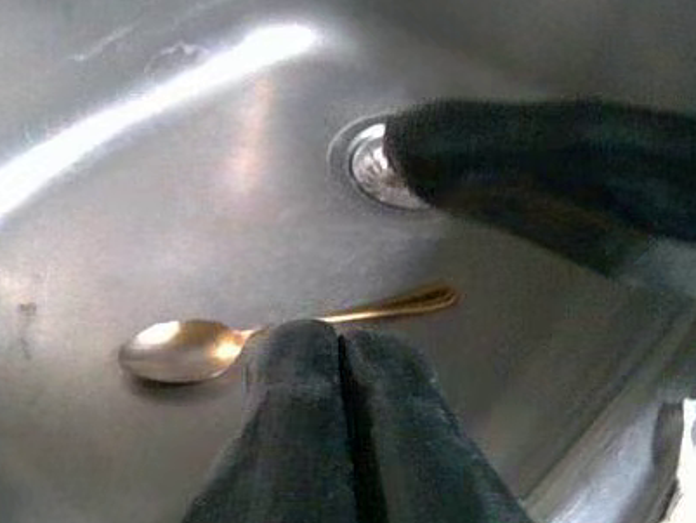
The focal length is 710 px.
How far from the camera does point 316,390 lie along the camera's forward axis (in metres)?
0.078

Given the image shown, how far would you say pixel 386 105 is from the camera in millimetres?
538

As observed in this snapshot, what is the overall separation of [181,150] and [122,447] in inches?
8.72

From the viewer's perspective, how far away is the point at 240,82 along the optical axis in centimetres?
53.2

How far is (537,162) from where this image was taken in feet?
0.378

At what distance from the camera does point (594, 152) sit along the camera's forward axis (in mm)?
114

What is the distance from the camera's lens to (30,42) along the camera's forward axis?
401 millimetres

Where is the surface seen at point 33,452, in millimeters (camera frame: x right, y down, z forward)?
(-160, 97, 337)

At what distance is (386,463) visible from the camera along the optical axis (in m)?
0.068

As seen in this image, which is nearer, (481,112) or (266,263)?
(481,112)

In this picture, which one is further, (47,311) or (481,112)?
(47,311)

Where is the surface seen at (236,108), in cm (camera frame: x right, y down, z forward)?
(-8.3, -11.2, 51.8)

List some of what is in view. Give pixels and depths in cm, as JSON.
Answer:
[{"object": "gold spoon", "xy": [236, 337], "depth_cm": 38.6}, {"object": "drain", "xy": [372, 165], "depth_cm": 50.5}]

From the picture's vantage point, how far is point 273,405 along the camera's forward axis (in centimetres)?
7.4

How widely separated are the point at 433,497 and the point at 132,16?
0.458 meters

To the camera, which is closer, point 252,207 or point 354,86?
point 252,207

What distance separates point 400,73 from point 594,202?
0.457m

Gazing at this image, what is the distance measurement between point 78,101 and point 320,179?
17.0 cm
